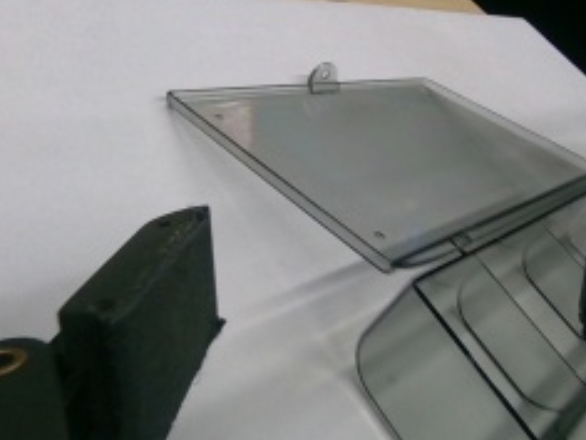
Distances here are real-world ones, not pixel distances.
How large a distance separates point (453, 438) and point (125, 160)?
14.1cm

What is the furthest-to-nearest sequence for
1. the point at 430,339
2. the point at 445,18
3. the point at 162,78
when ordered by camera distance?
the point at 445,18, the point at 162,78, the point at 430,339

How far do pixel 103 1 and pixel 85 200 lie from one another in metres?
0.120

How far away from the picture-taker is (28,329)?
147 millimetres

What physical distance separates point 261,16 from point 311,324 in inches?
7.72

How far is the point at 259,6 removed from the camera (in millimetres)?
314

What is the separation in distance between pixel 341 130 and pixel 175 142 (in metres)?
0.085

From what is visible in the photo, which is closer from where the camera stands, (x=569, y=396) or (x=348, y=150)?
(x=569, y=396)

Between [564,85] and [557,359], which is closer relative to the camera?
[557,359]

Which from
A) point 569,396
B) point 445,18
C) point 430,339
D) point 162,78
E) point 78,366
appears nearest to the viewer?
point 78,366

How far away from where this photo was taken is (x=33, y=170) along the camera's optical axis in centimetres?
17.9

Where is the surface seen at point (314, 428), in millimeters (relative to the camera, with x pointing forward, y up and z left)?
(159, -61, -7)

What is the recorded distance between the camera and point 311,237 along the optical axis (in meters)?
0.209

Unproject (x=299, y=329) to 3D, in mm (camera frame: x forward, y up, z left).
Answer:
(179, -36, -3)

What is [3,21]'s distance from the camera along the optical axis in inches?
8.55

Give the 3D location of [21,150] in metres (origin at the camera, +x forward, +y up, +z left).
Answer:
(0.182, 0.022, 0.086)

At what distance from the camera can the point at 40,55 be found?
0.214 meters

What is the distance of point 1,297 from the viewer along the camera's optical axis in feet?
0.491

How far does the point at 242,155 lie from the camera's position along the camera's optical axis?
209 mm

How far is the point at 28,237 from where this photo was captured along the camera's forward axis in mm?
164

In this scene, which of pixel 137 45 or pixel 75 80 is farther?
pixel 137 45

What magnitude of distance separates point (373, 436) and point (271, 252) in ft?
0.232

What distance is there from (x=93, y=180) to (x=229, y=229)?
47 millimetres
